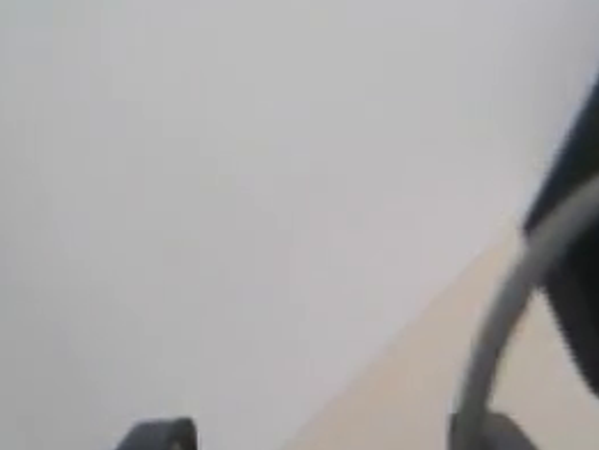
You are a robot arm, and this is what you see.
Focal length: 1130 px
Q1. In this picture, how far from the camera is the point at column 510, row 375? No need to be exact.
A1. 961 millimetres

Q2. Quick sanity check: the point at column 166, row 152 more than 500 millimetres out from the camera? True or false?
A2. true

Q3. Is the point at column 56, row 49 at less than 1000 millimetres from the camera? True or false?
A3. true

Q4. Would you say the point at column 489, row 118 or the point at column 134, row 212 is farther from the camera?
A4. the point at column 489, row 118

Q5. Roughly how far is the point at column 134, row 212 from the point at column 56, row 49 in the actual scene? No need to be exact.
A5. 130 millimetres

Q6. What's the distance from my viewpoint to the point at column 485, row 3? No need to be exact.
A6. 1084 millimetres

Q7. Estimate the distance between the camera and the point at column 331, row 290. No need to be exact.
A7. 969 millimetres

